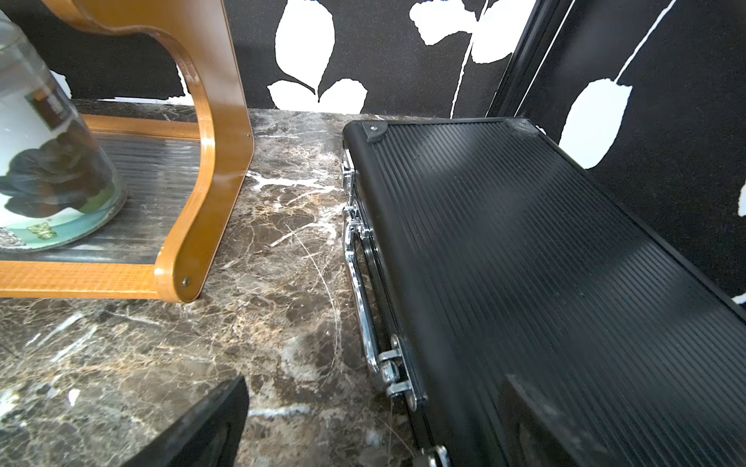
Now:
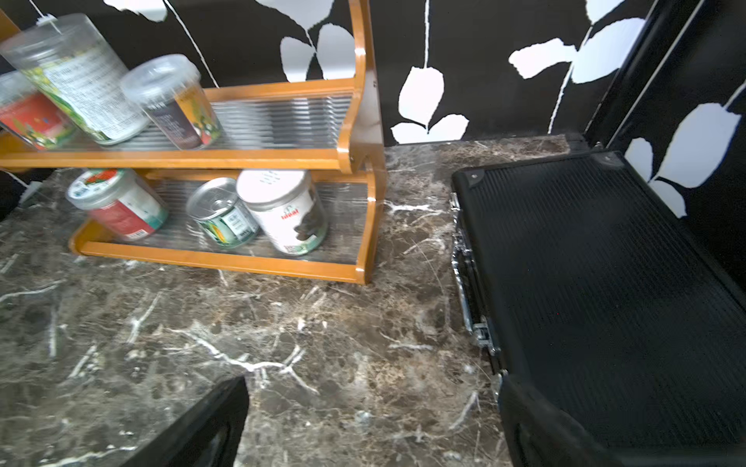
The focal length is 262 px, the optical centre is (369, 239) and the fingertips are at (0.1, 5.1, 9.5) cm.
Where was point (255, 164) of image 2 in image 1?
out of view
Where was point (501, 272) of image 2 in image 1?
[417, 255]
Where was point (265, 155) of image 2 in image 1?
out of view
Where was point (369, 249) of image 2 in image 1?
[192, 232]
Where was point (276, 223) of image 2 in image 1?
out of view
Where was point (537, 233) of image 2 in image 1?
[461, 201]
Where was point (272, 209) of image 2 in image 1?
out of view
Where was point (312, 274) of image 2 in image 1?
[62, 288]
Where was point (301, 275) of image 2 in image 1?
[37, 293]
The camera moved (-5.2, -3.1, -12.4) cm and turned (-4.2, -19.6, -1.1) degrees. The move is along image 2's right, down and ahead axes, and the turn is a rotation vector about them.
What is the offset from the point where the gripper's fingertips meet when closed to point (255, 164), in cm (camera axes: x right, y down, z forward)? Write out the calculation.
Match in image 1: out of view, so can't triangulate
Estimated depth: about 25.9 cm
Right of the camera: about -11.3 cm
Down from the camera: about -7.0 cm
From the fingertips = (right, down, depth) - fingertips = (-11.3, -7.0, 25.9) - (0.1, 5.1, 9.5) = (-11.4, -12.1, 16.4) cm
Would closing now pinch that exact spot? no
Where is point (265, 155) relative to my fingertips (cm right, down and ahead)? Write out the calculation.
Match in image 1: out of view, so can't triangulate
Estimated depth: about 25.9 cm
Right of the camera: about -10.3 cm
Down from the camera: about -7.8 cm
From the fingertips = (right, down, depth) - fingertips = (-10.3, -7.8, 25.9) - (0.1, 5.1, 9.5) = (-10.4, -12.9, 16.4) cm
Would closing now pinch that exact spot? no
